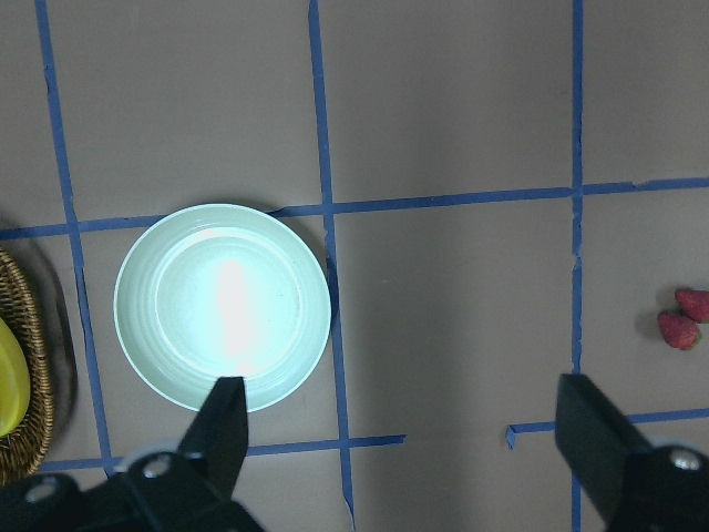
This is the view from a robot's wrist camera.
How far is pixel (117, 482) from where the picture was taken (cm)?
approx. 9.9cm
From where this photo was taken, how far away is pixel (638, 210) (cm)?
approx. 50.1cm
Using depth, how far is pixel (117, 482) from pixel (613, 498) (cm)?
approx. 10.3cm
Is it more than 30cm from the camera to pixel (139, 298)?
yes
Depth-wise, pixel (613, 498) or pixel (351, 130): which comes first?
pixel (613, 498)
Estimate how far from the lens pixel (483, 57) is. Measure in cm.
approx. 47.2cm
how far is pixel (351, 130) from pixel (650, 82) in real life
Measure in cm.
approx. 28.3cm
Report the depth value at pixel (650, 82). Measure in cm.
approx. 48.2cm
